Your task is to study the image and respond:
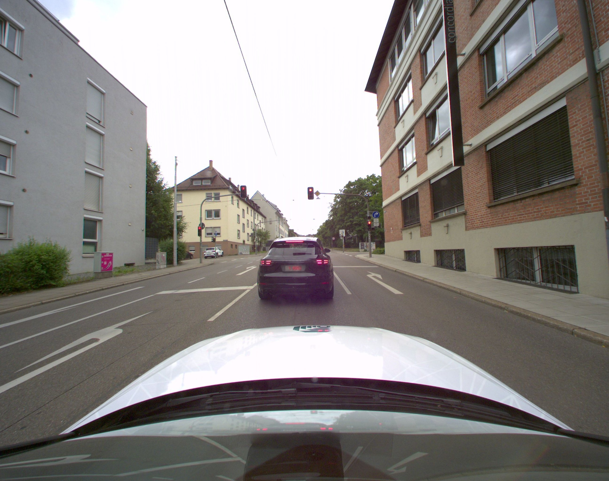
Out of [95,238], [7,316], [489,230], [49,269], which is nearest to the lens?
[7,316]

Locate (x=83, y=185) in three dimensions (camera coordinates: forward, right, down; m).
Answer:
(13.19, -13.03, -3.05)

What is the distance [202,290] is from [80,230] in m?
11.0

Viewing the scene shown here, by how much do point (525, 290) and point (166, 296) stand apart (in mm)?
10168

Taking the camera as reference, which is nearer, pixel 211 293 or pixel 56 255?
pixel 211 293

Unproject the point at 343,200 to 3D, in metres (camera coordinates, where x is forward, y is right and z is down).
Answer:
(42.90, 6.51, -7.10)

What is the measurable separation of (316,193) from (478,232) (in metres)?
12.9

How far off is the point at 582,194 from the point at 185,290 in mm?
11318

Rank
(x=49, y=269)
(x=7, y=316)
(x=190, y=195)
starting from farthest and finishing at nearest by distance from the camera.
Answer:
(x=190, y=195) → (x=49, y=269) → (x=7, y=316)

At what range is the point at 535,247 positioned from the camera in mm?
6755

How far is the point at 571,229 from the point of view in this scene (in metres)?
5.64

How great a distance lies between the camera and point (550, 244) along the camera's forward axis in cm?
613

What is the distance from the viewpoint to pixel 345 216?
43686 millimetres

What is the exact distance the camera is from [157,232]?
778 inches

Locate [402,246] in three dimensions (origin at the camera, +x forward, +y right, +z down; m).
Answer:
(16.08, 6.60, 0.54)

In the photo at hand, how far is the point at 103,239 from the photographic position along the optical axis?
1432 cm

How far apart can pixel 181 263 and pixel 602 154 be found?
22.3 meters

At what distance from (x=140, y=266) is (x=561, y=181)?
72.7 ft

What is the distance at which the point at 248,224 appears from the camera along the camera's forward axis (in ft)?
165

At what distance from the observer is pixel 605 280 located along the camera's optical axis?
497 centimetres

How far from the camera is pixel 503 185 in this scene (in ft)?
25.3

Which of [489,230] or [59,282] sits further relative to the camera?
[59,282]

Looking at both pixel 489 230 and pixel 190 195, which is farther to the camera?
pixel 190 195
